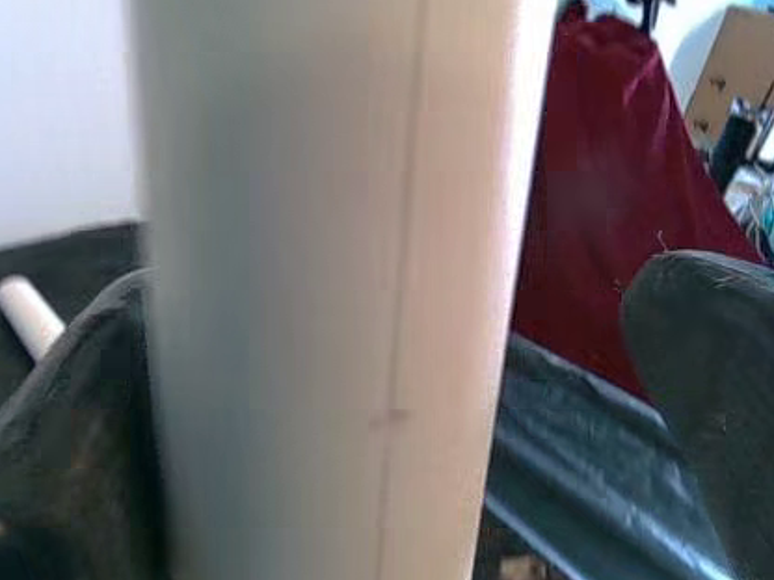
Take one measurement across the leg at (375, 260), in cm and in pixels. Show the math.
Real size ≈ 3.1 cm
Edge pixels: (149, 260), (516, 260)
Size in pixels = 516 - 149 = 367 px
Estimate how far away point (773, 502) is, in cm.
6.9
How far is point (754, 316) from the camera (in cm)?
7.3
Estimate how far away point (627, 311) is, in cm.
10.1
